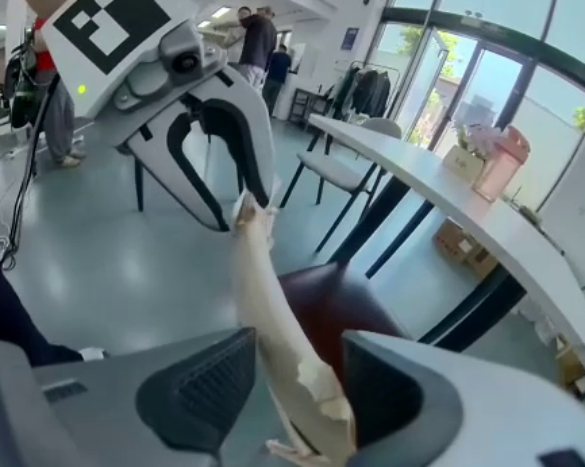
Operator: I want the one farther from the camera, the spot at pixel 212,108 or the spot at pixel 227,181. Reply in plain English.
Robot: The spot at pixel 227,181 is the more distant one.
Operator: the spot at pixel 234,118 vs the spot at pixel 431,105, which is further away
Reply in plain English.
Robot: The farther one is the spot at pixel 431,105.
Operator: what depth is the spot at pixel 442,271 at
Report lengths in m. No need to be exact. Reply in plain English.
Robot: Close to 1.5 meters.
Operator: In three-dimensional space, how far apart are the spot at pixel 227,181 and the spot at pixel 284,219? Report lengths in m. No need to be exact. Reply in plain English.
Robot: Looks like 0.6 meters.
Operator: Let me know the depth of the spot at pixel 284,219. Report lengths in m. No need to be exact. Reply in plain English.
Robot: The depth is 1.4 meters.
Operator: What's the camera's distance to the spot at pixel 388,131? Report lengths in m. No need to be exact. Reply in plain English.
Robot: I'd say 1.1 meters.
